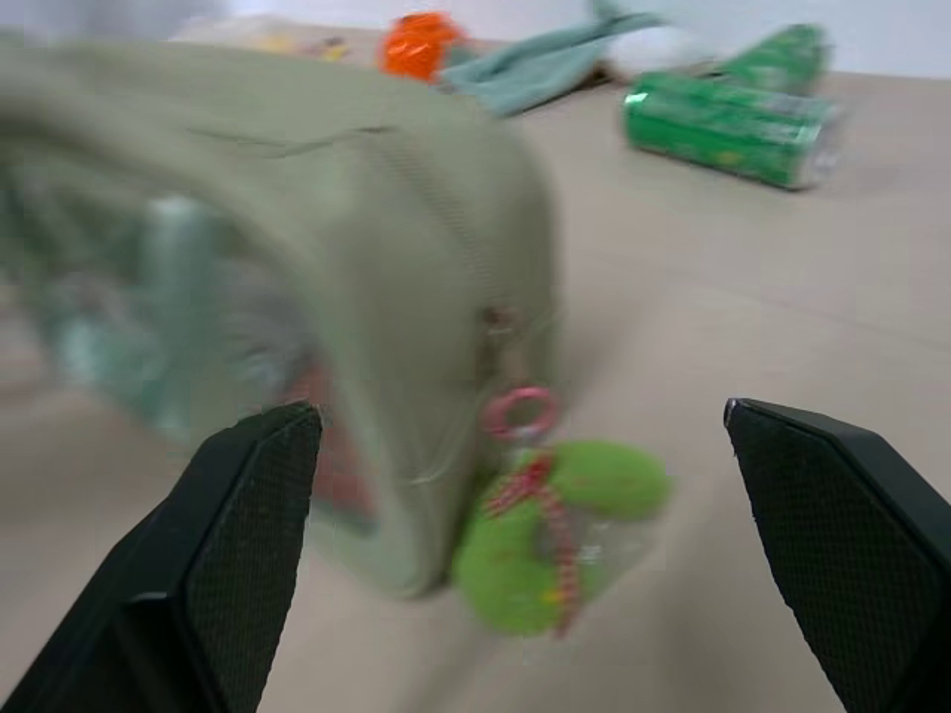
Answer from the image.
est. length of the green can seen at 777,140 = 6 in
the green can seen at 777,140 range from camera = 15 in
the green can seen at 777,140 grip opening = 2 in
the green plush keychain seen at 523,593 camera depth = 8 in
